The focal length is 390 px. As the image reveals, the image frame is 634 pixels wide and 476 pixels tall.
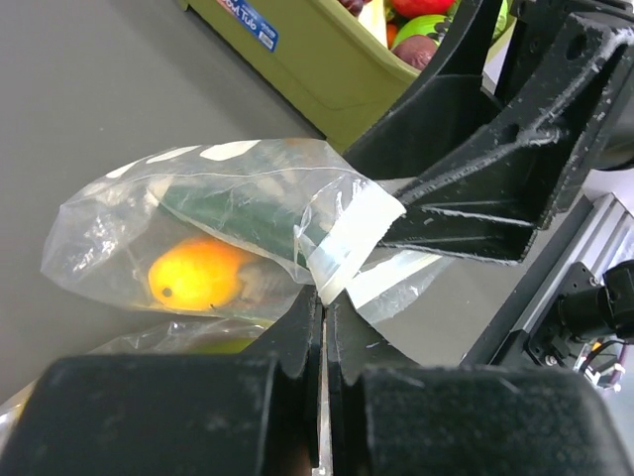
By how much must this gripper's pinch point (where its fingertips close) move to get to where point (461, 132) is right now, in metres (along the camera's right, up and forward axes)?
(0.076, 0.078, 0.065)

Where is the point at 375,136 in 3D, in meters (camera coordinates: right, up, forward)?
(0.028, 0.054, 0.204)

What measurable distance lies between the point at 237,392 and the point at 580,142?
5.86 inches

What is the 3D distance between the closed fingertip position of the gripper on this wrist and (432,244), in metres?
0.060

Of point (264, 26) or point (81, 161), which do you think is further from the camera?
point (264, 26)

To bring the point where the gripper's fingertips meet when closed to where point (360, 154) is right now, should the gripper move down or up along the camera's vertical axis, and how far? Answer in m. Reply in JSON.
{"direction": "up", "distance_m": 0.064}

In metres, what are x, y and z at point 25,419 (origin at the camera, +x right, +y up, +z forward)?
(-0.024, -0.015, 0.031)

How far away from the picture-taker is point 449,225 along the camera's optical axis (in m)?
0.174

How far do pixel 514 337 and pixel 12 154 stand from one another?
0.582 metres

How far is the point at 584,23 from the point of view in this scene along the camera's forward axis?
121 mm

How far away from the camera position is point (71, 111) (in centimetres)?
37.5

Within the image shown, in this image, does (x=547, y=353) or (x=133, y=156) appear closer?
(x=133, y=156)

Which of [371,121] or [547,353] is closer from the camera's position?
[371,121]

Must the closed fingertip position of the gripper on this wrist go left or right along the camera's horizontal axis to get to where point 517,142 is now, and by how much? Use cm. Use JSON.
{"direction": "right", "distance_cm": 7.0}

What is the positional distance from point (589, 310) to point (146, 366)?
57.9 cm

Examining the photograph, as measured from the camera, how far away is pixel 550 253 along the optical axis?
1.922 ft

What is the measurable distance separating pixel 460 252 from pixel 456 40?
0.336 feet

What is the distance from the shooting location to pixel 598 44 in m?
0.116

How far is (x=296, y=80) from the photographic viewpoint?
424mm

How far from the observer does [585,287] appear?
56.4cm

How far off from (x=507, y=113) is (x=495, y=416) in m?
0.140

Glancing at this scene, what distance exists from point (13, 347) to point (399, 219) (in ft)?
1.028

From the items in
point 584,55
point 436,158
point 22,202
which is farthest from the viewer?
point 22,202

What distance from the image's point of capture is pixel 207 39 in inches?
18.52

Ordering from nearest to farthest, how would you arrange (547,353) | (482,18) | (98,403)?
(98,403) < (482,18) < (547,353)

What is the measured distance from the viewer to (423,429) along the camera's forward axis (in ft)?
0.100

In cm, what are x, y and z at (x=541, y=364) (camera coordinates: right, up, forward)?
(27.8, -15.9, 48.5)
